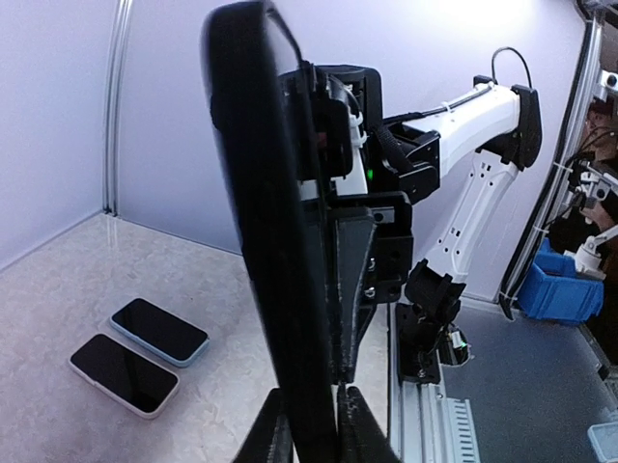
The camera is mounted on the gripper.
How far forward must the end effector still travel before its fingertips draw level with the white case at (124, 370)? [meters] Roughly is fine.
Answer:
0.19
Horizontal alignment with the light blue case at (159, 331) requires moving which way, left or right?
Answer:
left
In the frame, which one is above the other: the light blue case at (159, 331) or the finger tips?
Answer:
the light blue case at (159, 331)
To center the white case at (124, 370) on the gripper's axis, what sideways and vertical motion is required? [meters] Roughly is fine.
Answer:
left 0.24, down 0.23
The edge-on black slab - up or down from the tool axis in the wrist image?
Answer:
up
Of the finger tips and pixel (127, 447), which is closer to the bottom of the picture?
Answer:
pixel (127, 447)
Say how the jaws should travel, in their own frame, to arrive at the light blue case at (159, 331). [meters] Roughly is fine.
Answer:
left 0.22, down 0.24, forward 0.28
